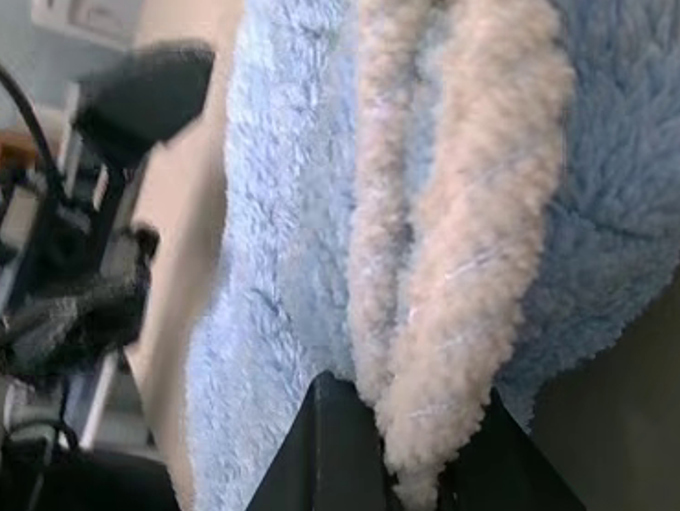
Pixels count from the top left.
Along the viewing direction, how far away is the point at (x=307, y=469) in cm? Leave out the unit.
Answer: 6.4
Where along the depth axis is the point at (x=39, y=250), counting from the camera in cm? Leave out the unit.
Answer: 24.5
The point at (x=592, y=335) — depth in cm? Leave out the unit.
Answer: 8.7
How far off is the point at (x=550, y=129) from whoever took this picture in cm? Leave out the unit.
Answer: 6.2
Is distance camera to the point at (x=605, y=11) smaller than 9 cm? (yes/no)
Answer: yes
